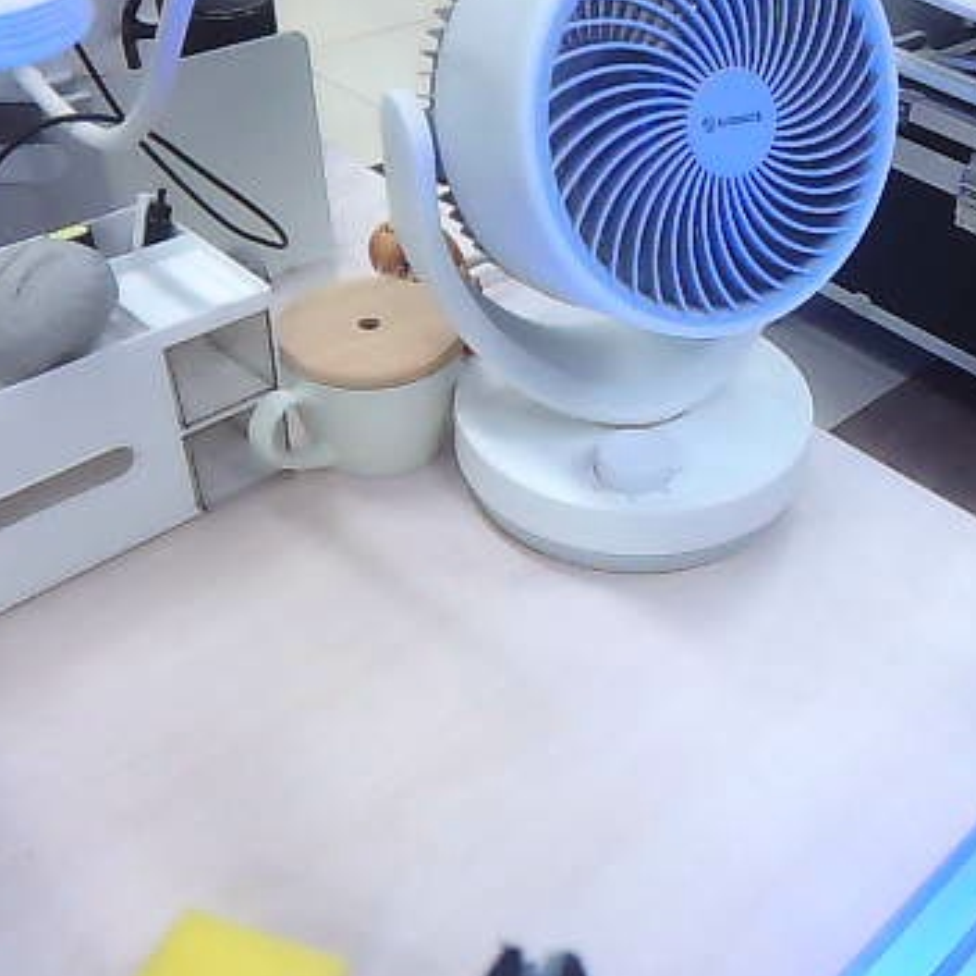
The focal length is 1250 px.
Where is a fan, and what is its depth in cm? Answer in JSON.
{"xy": [658, 117], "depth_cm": 54.3}
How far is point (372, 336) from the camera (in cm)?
69.3
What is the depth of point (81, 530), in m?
0.638
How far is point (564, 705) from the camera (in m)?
0.604
